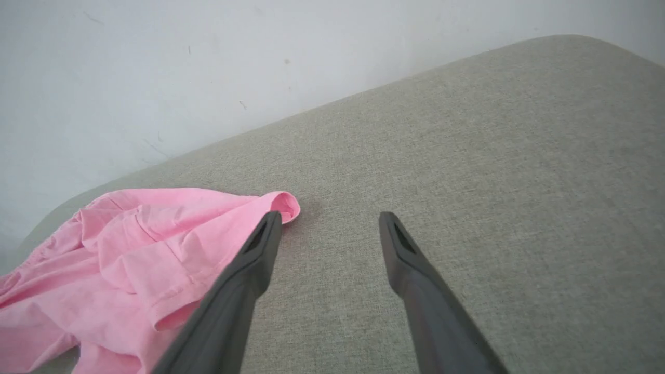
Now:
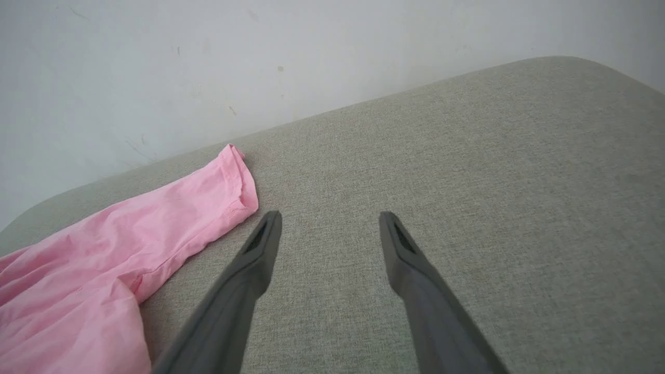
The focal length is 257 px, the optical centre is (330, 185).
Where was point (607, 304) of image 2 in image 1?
[595, 264]
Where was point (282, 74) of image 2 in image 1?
[289, 66]
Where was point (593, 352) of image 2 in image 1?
[581, 306]
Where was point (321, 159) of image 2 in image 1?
[330, 146]
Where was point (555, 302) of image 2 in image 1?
[546, 264]
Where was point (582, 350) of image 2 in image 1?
[571, 305]
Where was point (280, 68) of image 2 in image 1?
[287, 61]
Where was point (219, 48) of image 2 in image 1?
[227, 44]
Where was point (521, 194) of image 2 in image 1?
[518, 170]
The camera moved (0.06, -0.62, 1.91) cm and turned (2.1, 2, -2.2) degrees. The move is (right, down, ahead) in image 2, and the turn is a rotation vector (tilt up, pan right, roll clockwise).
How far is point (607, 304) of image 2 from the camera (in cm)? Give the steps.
In image 1: (595, 264)
Lens distortion: too large to triangulate
Depth by eye ≈ 13.3 cm
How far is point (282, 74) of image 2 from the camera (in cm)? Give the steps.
In image 1: (289, 66)
Lens distortion: small
With the camera's turn undone = (289, 66) rotated by (-2.1, -2, 2.2) degrees = (285, 75)
Disparity in x = 285 − 282 = 3 px, too small to triangulate
Depth by eye ≈ 46.4 cm
